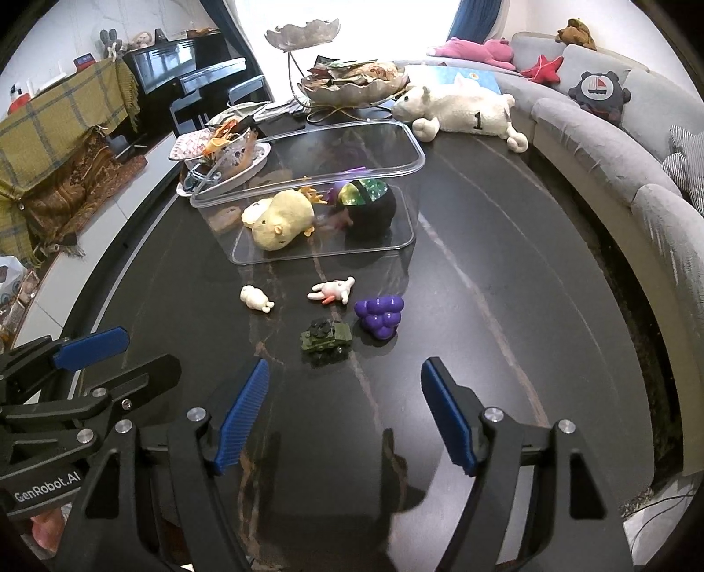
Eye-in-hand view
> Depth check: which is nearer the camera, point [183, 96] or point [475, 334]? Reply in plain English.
point [475, 334]
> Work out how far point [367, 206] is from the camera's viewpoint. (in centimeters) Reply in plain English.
24.4 cm.
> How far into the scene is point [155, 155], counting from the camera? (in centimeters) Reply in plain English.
Depth: 115.6 cm.
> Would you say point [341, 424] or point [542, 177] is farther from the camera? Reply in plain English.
I think point [542, 177].
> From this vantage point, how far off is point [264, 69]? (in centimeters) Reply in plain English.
Somewhere near 189.8 cm.
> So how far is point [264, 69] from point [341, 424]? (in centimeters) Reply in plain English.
I'd say 289.0 cm.
